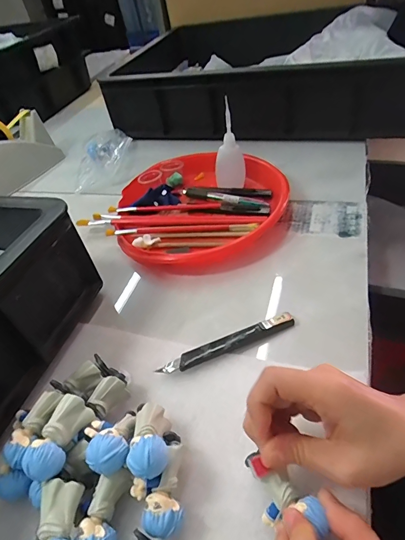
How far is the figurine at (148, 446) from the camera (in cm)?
26.8
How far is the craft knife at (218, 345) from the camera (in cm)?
35.4
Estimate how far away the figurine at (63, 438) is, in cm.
26.6
